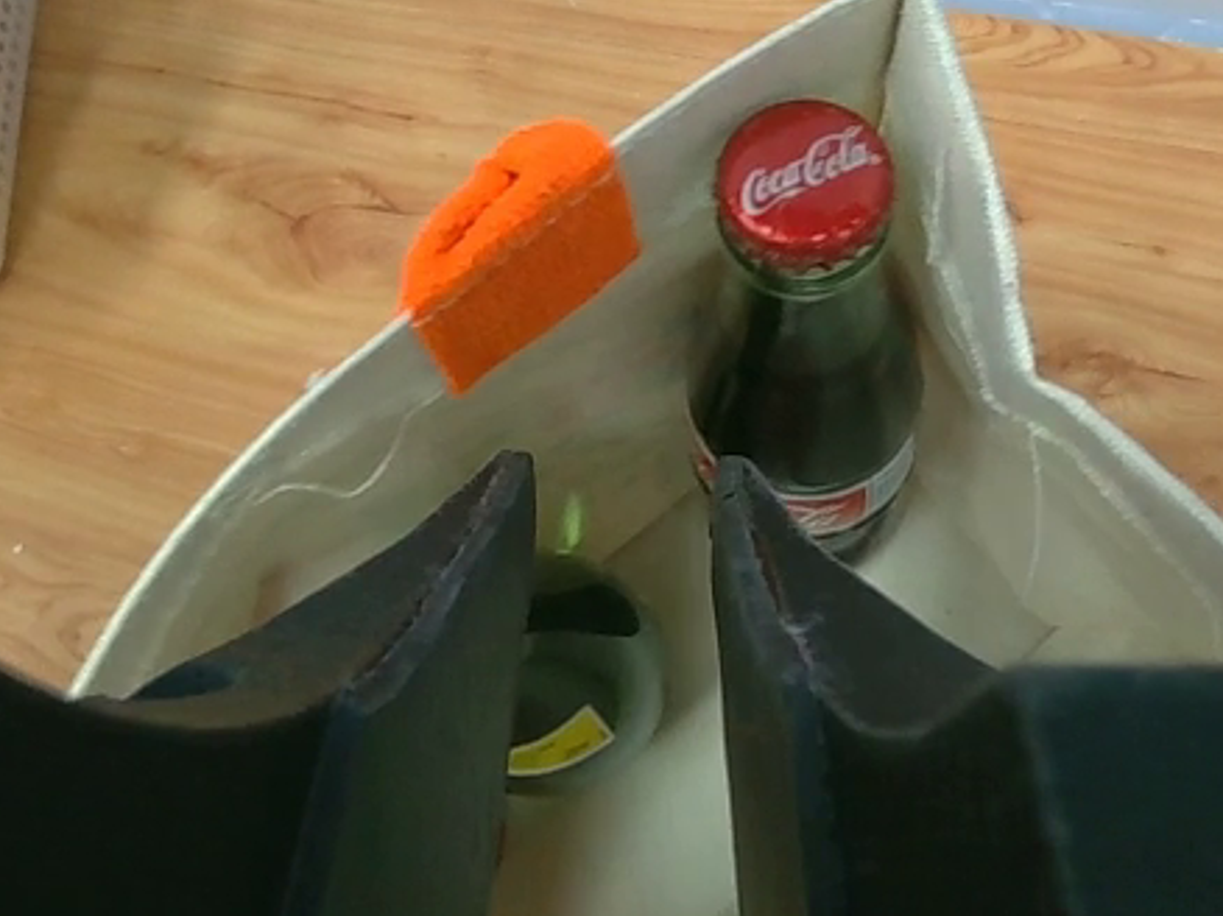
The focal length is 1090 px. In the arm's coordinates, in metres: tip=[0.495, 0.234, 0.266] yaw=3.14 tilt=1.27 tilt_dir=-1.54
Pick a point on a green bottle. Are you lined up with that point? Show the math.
Green bottle: at (587, 668)
Spot straight below the gripper: (726, 678)
Offset right in the image ≈ -0.028 m
Offset up in the image ≈ -0.009 m
Image right, in the arm's axes = (cos(yaw), sin(yaw)) = (cos(3.14), sin(3.14)) = (-1.000, 0.002)
Image up, in the arm's axes = (-sin(yaw), cos(yaw)) = (-0.002, -1.000)
Move = offset right * image right + offset up * image up = -0.028 * (-1.000, 0.002) + (-0.009) * (-0.002, -1.000) = (0.028, 0.009) m
New position = tip + move = (0.495, 0.234) + (0.028, 0.009) = (0.523, 0.243) m
Distance to move = sqrt(0.028^2 + 0.009^2) = 0.029 m
Lined up (within 0.02 m)? 0.029 >= 0.02, so no
